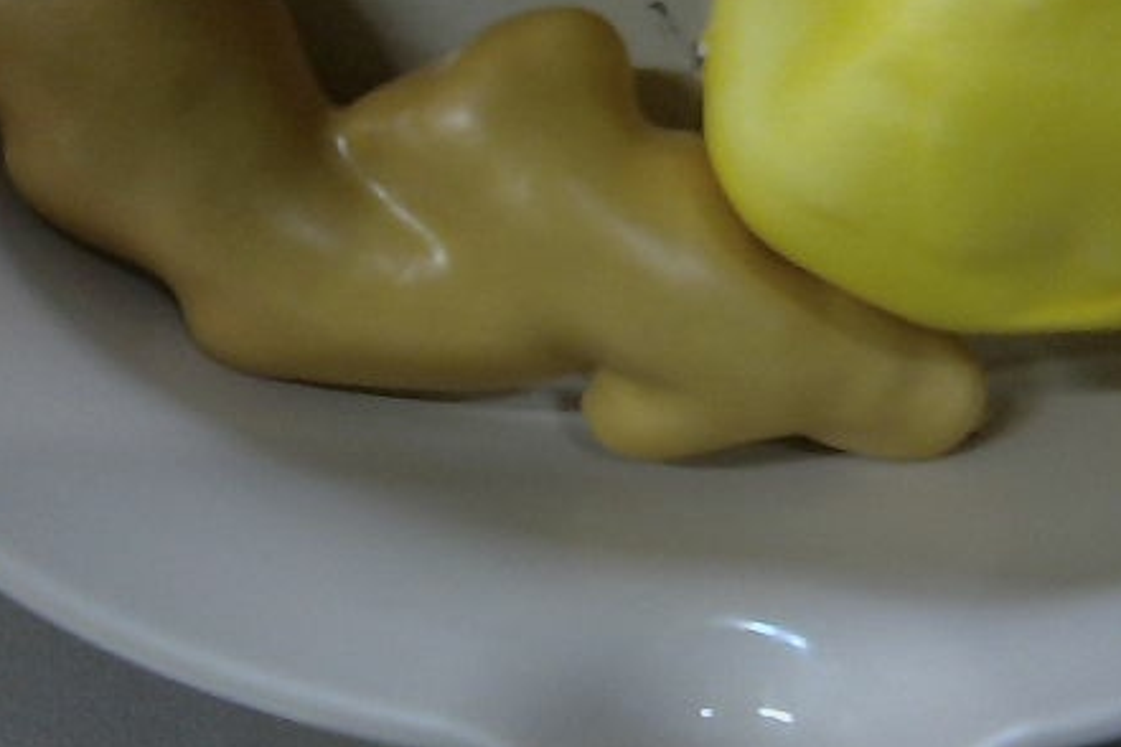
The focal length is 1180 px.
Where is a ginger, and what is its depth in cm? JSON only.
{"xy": [484, 224], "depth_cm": 13.3}
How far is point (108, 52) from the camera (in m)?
0.13
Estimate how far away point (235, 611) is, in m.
0.12
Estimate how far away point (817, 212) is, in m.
0.12
